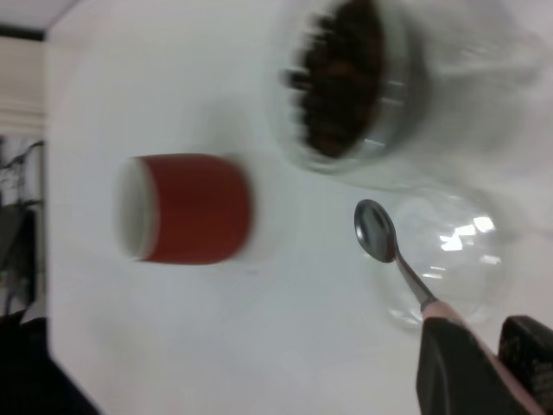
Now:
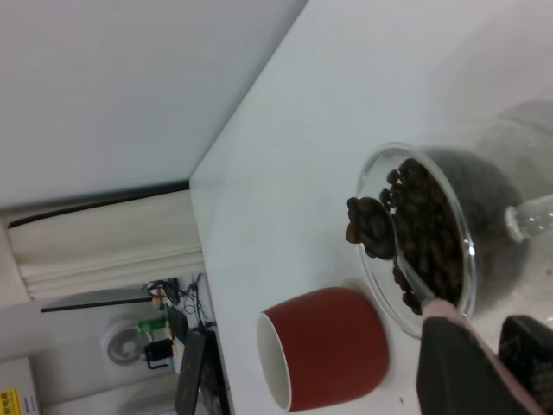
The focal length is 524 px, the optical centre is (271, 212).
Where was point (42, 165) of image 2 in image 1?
out of view
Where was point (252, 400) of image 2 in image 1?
[74, 277]
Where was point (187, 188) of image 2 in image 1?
[42, 39]
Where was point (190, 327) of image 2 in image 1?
[5, 203]
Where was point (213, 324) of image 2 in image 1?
[37, 202]
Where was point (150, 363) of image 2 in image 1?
out of view
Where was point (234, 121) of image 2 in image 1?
out of view
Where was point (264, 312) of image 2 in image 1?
[135, 159]
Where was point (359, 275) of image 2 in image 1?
[239, 149]
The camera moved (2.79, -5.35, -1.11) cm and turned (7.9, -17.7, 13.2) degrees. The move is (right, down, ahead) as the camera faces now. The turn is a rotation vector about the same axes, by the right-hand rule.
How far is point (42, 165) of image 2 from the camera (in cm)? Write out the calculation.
Same point in image 1: out of view, so can't triangulate
Depth by eye: about 79.5 cm
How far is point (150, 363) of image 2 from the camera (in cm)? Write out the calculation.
Same point in image 1: out of view, so can't triangulate
Depth by eye: about 260.3 cm
